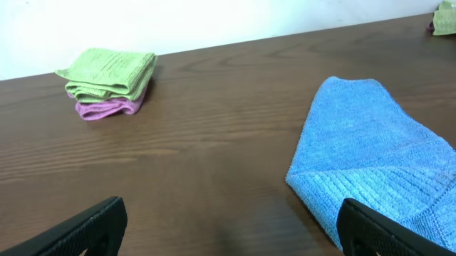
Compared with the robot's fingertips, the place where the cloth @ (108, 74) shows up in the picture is higher.
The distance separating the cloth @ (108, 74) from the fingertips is 38.2 cm.
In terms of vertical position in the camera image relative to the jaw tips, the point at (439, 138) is further up.
